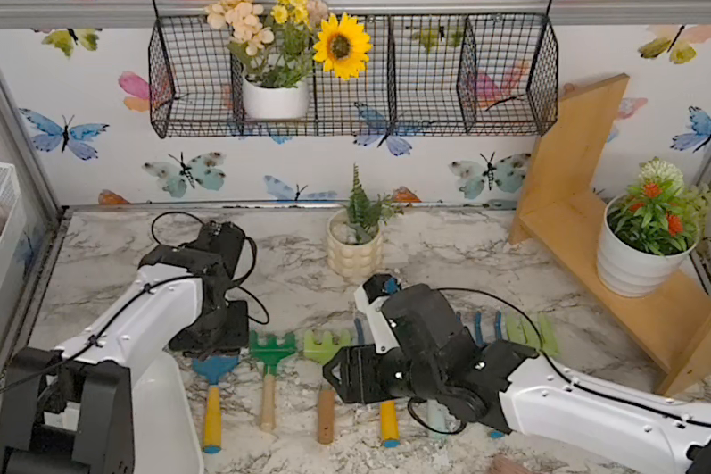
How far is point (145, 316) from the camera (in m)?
0.603
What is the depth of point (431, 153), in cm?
119.8
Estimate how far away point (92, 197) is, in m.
1.251
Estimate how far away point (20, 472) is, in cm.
51.7
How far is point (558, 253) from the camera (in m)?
1.079
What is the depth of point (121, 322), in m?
0.586
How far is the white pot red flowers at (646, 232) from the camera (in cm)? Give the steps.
True span ≈ 18.3 cm
Opposite edges: (608, 288), (684, 177)
Span in the image = sqrt((684 - 608)^2 + (288 - 177)^2) = 135 px
Focal length ≈ 670 px
Depth = focal length * true span / span in the image = 670 * 18.3 / 135 = 90.8 cm
